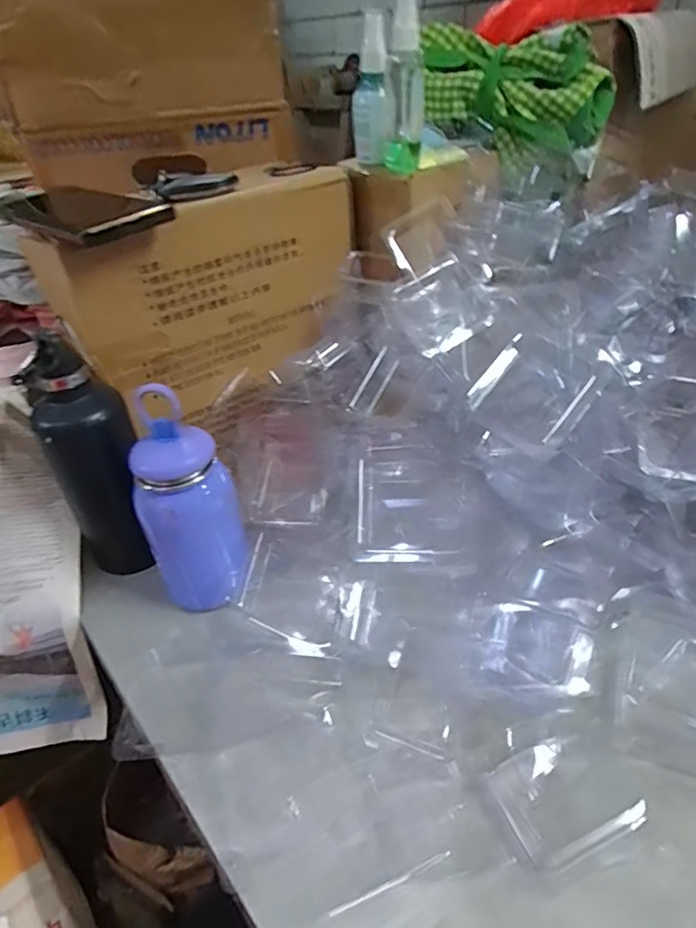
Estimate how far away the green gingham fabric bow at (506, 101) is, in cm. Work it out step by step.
Opposite edges: (424, 101), (614, 101)
True size ≈ 19.5 cm
Apparent size = 614 - 424 = 190 px
Focal length ≈ 550 px
Depth = focal length · true size / apparent size = 550 · 19.5 / 190 = 56.4 cm
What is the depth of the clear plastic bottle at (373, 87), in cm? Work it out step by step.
Opposite edges: (366, 10), (373, 165)
True size ≈ 14.7 cm
Apparent size = √((373 - 366)² + (165 - 10)²) = 155 px
Depth = focal length · true size / apparent size = 550 · 14.7 / 155 = 52.2 cm
